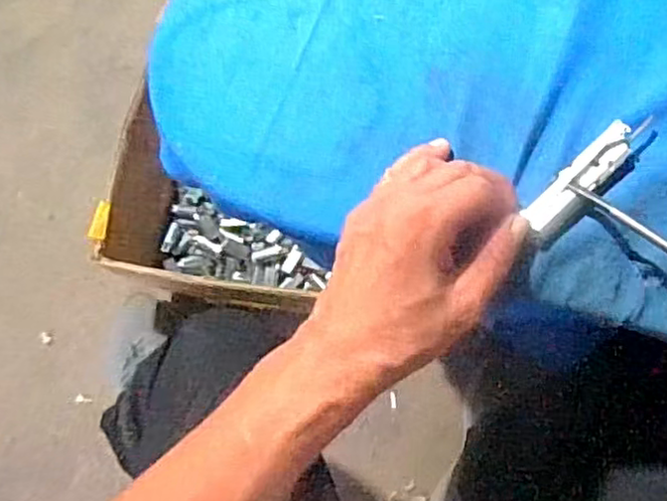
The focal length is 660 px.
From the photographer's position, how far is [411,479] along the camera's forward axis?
92.7 centimetres

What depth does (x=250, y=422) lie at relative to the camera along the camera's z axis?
0.302m

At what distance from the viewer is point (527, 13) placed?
0.379 meters

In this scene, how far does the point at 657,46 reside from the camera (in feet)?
1.179

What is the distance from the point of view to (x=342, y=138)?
1.270 ft

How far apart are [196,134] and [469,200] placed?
0.555 ft

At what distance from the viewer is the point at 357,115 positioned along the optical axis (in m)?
0.388

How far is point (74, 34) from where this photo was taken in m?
1.188

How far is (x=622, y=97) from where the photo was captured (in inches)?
14.06

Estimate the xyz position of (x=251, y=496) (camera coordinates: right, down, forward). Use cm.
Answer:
(-2.9, 10.1, 29.6)

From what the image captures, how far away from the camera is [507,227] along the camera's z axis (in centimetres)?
32.1

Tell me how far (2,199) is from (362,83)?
915 millimetres

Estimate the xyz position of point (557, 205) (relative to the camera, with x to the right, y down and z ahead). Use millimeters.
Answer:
(118, -24, 331)

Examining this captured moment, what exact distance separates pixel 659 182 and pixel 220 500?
0.876ft

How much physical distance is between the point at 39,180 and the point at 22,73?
18.0 cm

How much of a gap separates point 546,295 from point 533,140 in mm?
90

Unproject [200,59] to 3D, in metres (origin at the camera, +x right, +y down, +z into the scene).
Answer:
(-0.070, -0.111, 0.409)
